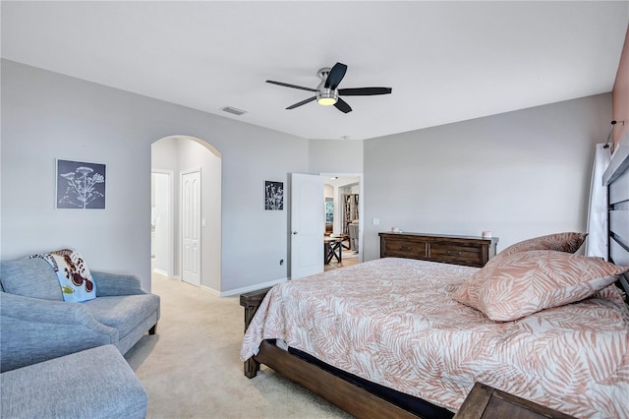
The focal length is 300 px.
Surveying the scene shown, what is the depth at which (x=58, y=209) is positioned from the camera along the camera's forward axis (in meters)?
2.95

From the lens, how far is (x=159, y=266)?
600cm

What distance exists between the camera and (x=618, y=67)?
2.74m

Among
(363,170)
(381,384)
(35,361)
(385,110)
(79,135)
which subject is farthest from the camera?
(363,170)

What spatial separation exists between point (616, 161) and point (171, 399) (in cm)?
331

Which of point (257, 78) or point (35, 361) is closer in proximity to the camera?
point (35, 361)

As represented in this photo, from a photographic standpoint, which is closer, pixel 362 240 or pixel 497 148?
pixel 497 148

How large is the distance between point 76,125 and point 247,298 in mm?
2634

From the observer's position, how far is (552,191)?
3754 mm

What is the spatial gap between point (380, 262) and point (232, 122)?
9.99 ft

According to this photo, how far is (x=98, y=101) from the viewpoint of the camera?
3.23 meters

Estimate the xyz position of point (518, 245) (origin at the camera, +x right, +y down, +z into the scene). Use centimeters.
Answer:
(138, 24, 200)

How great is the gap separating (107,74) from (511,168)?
4.97 metres

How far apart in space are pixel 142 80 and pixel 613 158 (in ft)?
13.5

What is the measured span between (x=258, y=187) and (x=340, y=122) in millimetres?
1680

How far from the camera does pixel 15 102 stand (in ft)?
8.99

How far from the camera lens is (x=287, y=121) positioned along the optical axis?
4559 mm

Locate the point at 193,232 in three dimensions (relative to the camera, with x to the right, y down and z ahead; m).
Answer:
(-2.09, 0.40, 5.11)

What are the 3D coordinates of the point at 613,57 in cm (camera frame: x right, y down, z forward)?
(260, -132, 257)

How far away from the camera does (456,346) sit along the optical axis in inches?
51.8

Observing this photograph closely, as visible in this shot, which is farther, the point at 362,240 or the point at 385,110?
the point at 362,240

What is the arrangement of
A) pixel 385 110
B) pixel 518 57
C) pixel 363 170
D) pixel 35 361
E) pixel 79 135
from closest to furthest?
1. pixel 35 361
2. pixel 518 57
3. pixel 79 135
4. pixel 385 110
5. pixel 363 170

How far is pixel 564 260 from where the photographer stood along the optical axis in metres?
1.39
